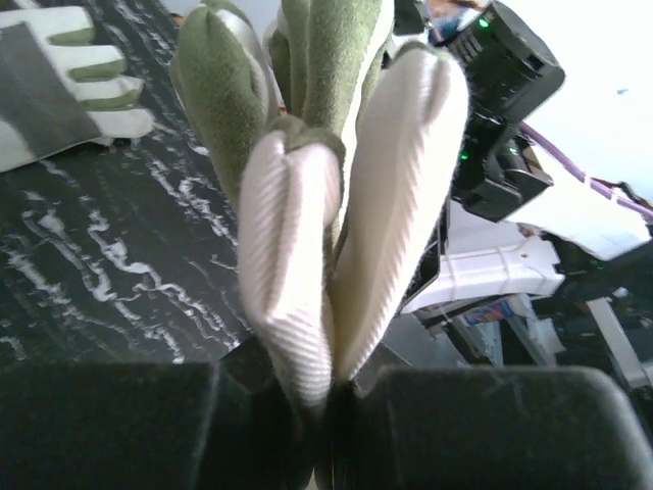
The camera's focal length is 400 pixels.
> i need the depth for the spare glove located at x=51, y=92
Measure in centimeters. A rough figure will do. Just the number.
40
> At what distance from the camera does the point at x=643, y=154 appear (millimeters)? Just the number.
618
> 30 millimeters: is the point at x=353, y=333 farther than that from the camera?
yep
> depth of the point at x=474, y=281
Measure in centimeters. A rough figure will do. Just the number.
48
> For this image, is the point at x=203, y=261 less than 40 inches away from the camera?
yep
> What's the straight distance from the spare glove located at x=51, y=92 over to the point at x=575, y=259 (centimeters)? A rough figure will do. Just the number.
60
